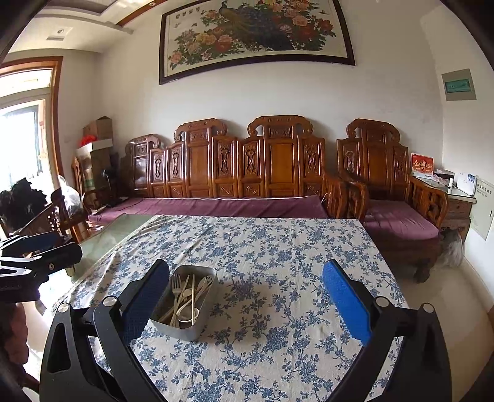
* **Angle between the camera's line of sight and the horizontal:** 20 deg
